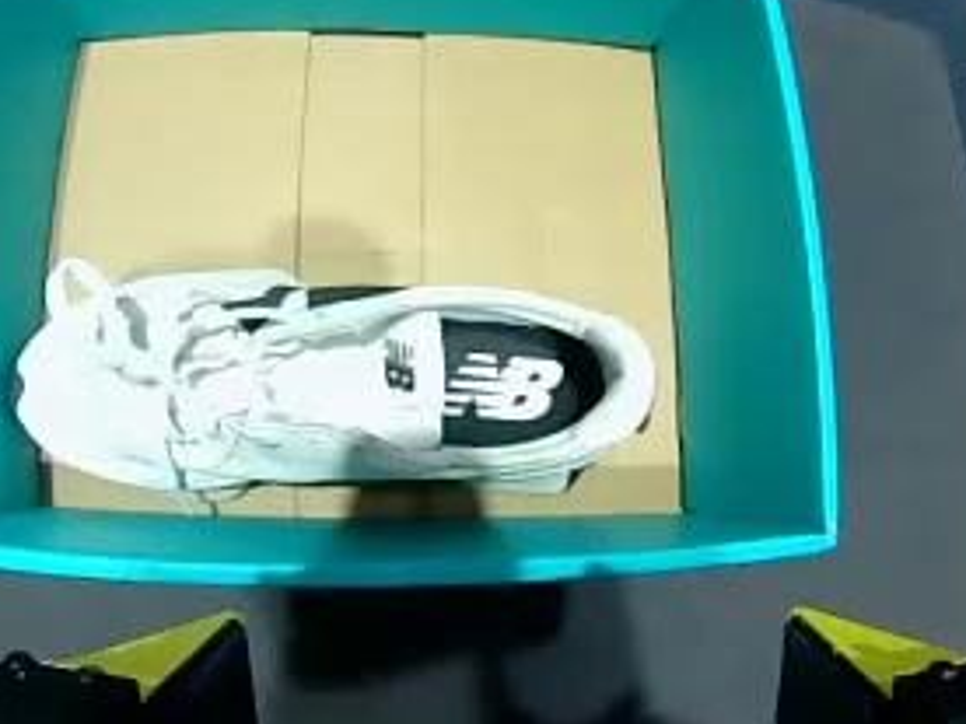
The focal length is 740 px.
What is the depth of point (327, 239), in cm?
38.1
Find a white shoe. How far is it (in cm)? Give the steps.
Position in the image: (344, 389)
Opposite edges: (329, 483), (340, 297)
Size in pixels = sqrt((340 - 329)^2 + (483 - 297)^2) = 186 px
Physical size ≈ 7.4 cm
Depth = focal length * physical size / size in pixels = 740 * 7.4 / 186 = 29.4 cm
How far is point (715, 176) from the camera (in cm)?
36.5
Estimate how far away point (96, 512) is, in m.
0.323
